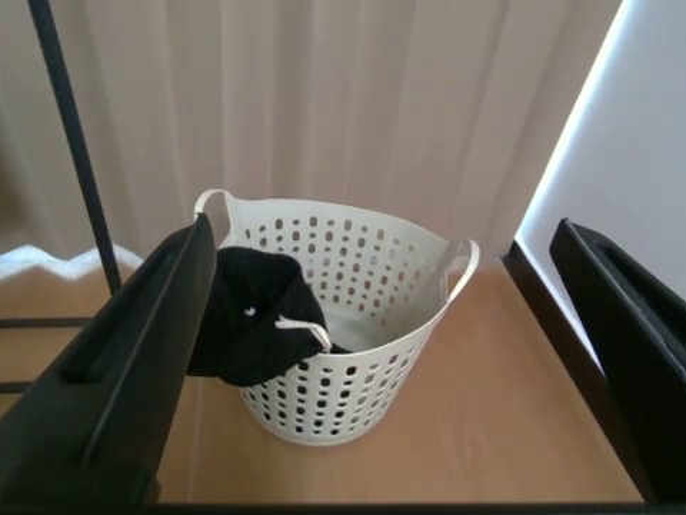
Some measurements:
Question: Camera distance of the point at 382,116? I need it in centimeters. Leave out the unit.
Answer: 102.4

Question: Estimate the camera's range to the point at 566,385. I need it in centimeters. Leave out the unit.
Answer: 103.5

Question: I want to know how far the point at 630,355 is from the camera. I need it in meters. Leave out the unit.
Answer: 0.132

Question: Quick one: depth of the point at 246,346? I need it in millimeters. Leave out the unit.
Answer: 551

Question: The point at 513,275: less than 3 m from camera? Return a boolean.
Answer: true

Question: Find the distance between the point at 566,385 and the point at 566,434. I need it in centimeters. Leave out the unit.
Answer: 13.4

